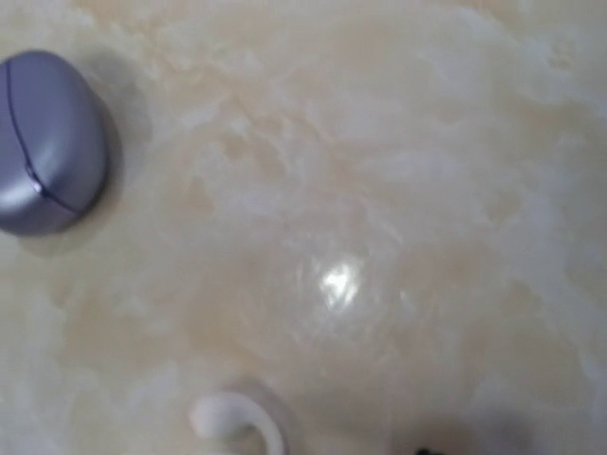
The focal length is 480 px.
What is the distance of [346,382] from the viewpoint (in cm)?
11.6

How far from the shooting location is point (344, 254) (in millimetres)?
126

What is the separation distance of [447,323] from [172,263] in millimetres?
76

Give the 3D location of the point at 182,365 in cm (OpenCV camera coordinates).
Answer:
(-3.1, 3.7, 12.5)

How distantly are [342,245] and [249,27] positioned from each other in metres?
0.083

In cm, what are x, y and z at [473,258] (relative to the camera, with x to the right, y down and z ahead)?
(4.5, 0.8, 11.9)

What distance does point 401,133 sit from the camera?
0.437 feet

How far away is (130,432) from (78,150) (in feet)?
0.261

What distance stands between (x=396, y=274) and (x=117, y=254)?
0.266 feet

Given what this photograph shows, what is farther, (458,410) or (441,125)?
(441,125)

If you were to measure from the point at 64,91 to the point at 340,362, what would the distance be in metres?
0.110

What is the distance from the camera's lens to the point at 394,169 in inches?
5.13

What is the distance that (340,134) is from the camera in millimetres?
137

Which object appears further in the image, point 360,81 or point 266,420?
point 360,81

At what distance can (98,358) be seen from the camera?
0.427 ft

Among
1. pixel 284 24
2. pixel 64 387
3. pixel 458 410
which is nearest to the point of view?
pixel 458 410

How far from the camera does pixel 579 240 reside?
0.115 meters

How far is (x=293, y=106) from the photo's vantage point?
0.142 metres

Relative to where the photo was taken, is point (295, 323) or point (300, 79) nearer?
point (295, 323)

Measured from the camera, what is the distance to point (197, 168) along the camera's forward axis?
0.142m

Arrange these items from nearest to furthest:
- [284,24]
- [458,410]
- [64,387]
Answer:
[458,410], [64,387], [284,24]

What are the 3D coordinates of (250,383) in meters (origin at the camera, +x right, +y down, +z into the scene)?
(-0.012, 0.040, 0.120)

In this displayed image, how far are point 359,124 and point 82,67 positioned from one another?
0.107m
